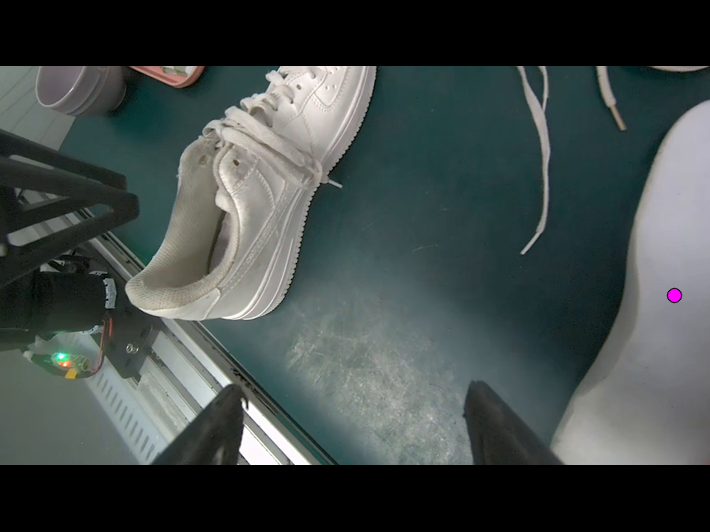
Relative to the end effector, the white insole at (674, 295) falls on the right.
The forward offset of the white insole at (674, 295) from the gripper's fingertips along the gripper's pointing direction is 2.9 inches.
